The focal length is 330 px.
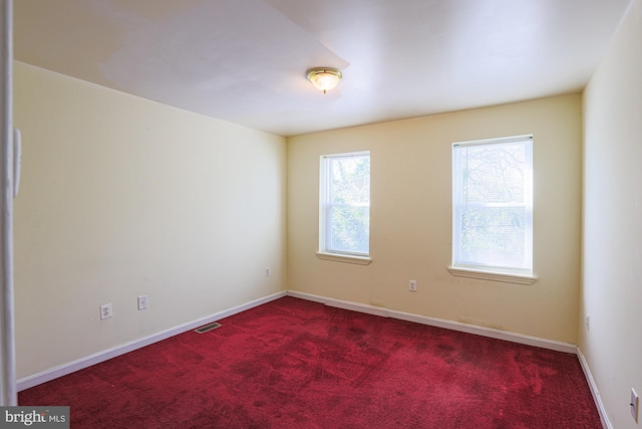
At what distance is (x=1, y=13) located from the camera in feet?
1.22

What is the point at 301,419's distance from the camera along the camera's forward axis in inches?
81.8

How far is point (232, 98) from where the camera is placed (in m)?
3.07

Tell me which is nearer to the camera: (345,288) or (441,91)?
(441,91)

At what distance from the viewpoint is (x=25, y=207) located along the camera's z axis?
7.82 feet

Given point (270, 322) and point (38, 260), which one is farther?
point (270, 322)

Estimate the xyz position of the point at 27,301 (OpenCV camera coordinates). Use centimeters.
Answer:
(-211, 63, 240)

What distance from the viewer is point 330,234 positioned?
4574 millimetres

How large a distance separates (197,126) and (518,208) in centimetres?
336

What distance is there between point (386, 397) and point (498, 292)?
1693mm

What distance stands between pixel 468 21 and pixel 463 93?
48.4 inches

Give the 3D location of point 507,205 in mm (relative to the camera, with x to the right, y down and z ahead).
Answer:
(1833, -89, 3293)

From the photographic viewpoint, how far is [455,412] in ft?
7.05

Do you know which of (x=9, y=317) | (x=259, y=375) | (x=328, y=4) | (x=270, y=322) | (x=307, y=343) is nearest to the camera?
(x=9, y=317)

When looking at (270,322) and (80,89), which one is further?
(270,322)

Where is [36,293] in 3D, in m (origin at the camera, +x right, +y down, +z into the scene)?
(-2.08, 0.58, 2.45)

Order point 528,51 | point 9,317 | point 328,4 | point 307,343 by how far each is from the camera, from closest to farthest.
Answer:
point 9,317 < point 328,4 < point 528,51 < point 307,343

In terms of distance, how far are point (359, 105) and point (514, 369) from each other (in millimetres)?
2667

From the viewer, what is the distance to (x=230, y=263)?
3977 millimetres

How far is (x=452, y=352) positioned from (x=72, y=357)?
3.17 meters

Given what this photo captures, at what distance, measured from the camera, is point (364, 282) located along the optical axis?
13.6ft

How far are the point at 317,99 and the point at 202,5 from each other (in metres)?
1.55

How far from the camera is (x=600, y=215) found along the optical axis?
2.23 metres
